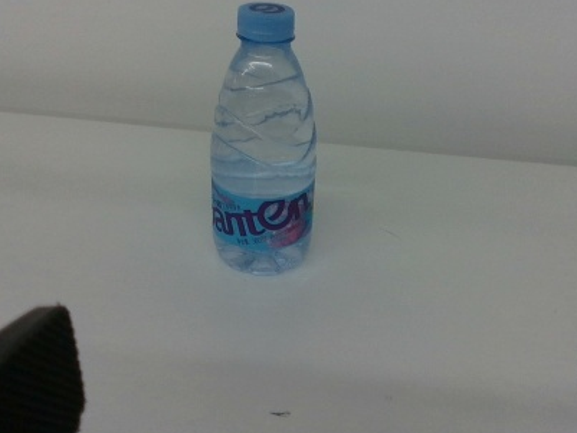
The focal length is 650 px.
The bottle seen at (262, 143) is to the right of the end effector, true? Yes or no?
no
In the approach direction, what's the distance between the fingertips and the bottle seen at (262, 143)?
9.6 inches
